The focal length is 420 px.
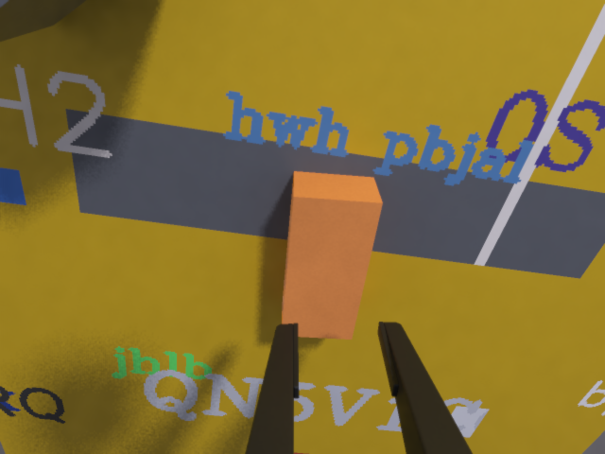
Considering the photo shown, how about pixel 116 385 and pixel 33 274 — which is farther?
pixel 116 385

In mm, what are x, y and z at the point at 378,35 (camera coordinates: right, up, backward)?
(18, 45, -100)

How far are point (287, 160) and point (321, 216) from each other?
0.064ft

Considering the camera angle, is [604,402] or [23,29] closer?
[23,29]

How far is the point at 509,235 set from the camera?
0.132 meters

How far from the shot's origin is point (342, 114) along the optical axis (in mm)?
110

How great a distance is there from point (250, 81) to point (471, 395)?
0.507 ft

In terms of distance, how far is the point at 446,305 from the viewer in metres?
0.148

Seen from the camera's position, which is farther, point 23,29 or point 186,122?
point 186,122

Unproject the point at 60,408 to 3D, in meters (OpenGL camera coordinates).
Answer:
(-0.103, -0.077, -0.178)

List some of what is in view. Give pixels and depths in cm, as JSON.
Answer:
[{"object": "block", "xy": [328, 252], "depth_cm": 11.6}]

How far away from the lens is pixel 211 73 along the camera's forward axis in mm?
104

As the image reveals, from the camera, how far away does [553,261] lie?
0.138 meters

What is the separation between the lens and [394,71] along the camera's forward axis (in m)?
0.104

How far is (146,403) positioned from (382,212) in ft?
0.425

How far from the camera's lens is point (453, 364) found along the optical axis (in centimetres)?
16.6

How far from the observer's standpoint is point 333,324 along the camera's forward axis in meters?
0.132

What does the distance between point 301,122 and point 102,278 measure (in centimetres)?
8.5
